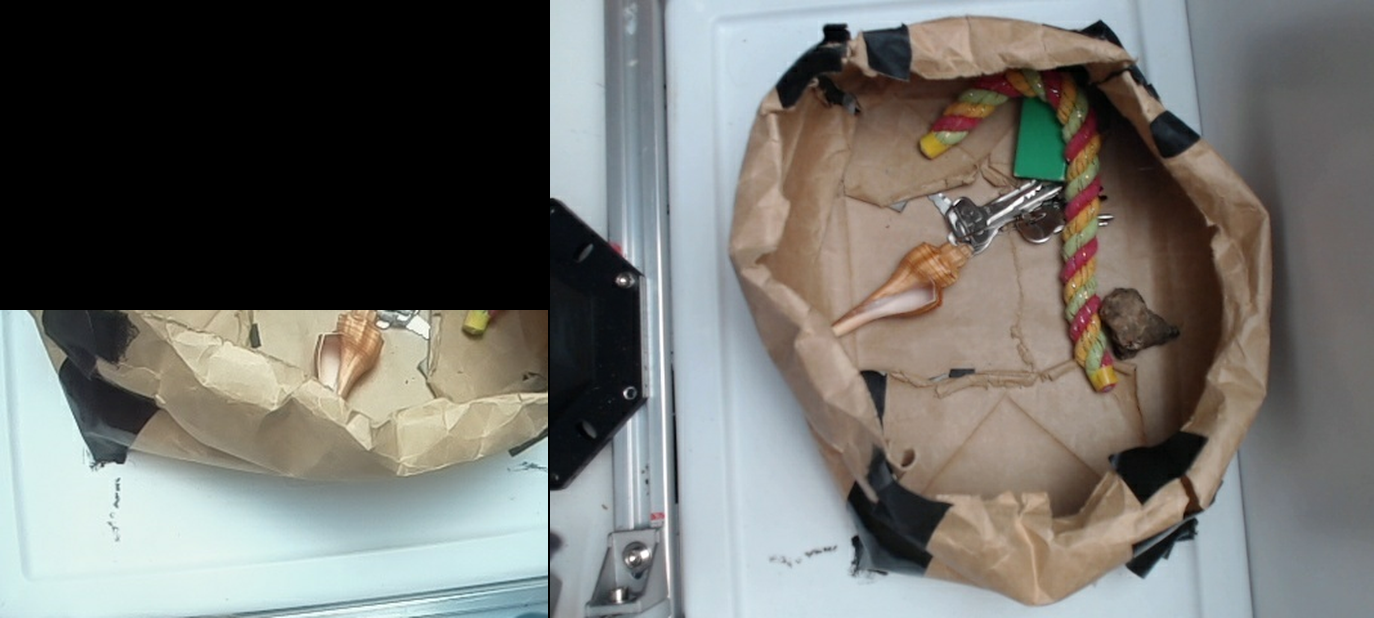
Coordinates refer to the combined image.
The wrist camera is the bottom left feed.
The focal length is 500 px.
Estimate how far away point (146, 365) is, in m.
0.182
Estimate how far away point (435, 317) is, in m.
0.282
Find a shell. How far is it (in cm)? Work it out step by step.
Location: (348, 354)
Opposite edges: (334, 332), (373, 367)
Span in the image = √((373 − 334)² + (367 − 332)²) = 52 px
Actual span ≈ 2.9 cm
Depth = focal length × actual span / span in the image = 500 × 2.9 / 52 = 27.9 cm
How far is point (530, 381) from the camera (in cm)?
26.5
